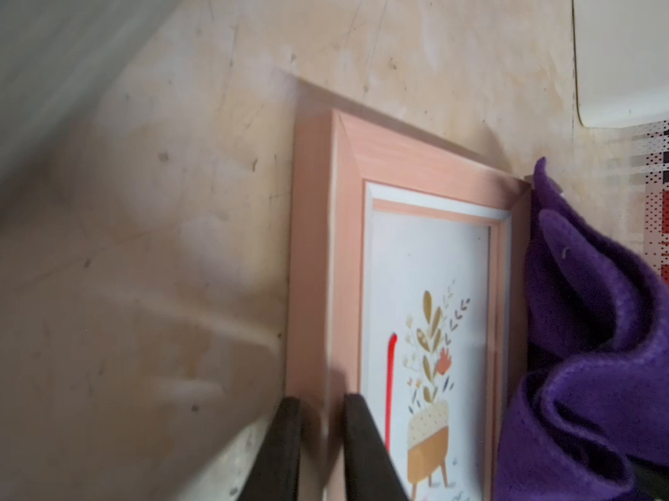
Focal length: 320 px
- tcp to the deep purple towelling cloth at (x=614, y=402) along the approach axis, how far
- Approx. 21mm
- Sideways move to line up with the deep purple towelling cloth, please.
- Right: 118mm
